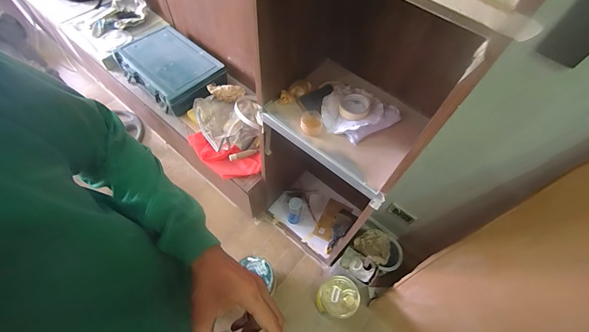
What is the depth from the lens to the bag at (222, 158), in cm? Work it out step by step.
Opposite edges: (187, 140), (261, 165)
Actual size across the line of sight: about 34.5 cm
Size in the image = sqrt((261 - 187)^2 + (165 - 140)^2) = 78 px
Focal length: about 280 px
Depth = focal length * actual size / size in the image = 280 * 34.5 / 78 = 123.8 cm
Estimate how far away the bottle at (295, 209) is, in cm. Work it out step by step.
Opposite edges: (297, 197), (291, 224)
Actual size across the line of sight: about 13.7 cm
Size in the image = sqrt((297 - 291)^2 + (224 - 197)^2) = 28 px
Depth = focal length * actual size / size in the image = 280 * 13.7 / 28 = 137.0 cm
